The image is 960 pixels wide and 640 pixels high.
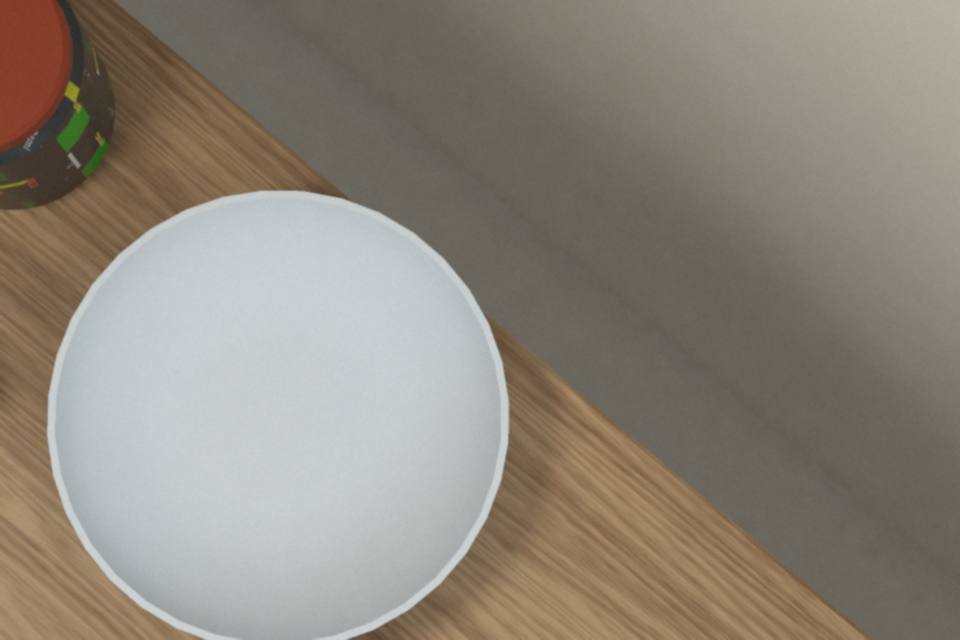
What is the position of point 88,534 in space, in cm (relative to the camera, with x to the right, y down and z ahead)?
(-15.8, 8.7, 102.8)

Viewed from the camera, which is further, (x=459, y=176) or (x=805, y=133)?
(x=459, y=176)

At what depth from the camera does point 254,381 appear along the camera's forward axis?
1.077 m

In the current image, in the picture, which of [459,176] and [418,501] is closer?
[418,501]

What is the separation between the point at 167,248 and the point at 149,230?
0.015 meters

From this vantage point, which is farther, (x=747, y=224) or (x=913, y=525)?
(x=913, y=525)

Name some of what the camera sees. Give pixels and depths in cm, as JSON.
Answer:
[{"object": "bowl", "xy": [278, 419], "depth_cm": 107.6}]

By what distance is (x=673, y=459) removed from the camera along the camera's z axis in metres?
1.915

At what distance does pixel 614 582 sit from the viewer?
1076 mm

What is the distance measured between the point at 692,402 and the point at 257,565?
89.4 cm

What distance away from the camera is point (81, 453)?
3.433 ft

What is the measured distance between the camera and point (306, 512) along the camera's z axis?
1.072 m

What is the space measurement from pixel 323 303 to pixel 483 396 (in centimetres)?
8.3

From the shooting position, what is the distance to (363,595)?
41.25 inches

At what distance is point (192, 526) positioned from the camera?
1.066 metres

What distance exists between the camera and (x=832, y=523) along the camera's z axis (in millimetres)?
1913

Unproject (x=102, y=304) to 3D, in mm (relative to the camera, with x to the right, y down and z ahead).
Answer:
(-155, -6, 1046)

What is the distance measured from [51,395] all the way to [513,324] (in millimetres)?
913
